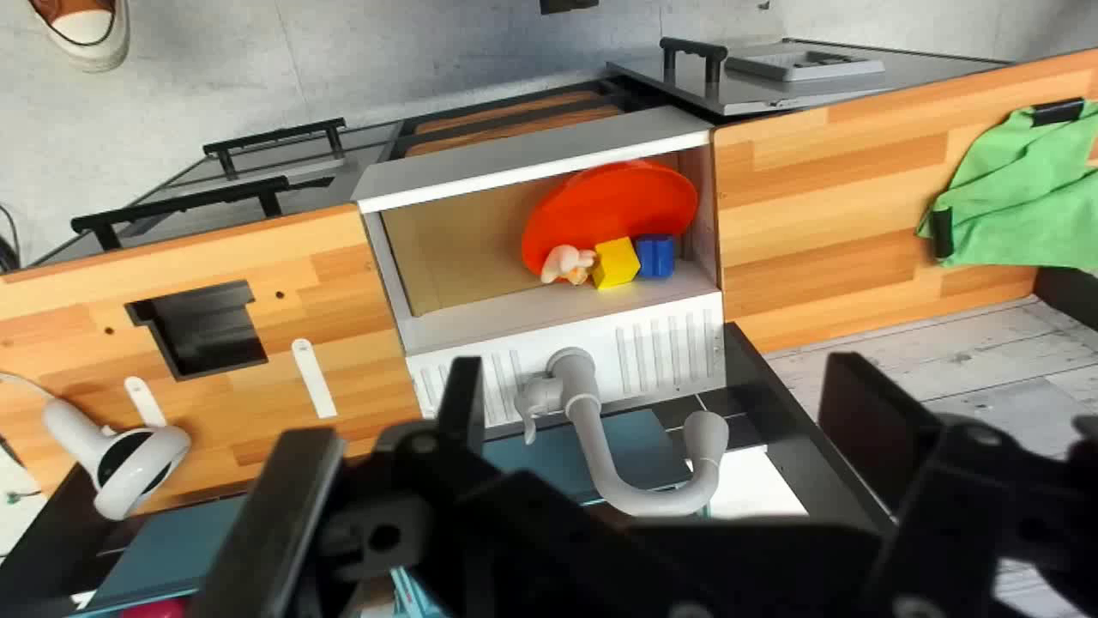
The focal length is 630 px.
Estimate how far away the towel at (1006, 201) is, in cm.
67.2
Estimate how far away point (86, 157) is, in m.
1.086
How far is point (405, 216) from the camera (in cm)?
64.4
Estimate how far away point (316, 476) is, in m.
0.102
